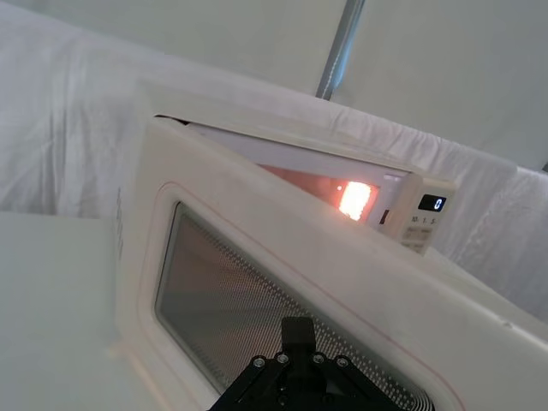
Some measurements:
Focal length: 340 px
Measured from the camera, pixel (414,184) is 0.467 m away.
The distance between the lens and pixel (306,216) is 0.193 m.
In this image, the depth of pixel (162,253) is roughly 0.296 m.
The camera sees pixel (468,100) at a depth of 1.176 m.
Comparing pixel (375,304) with pixel (28,194), the object at greater depth is pixel (28,194).
Looking through the camera, pixel (4,271) is about 0.424 m away.
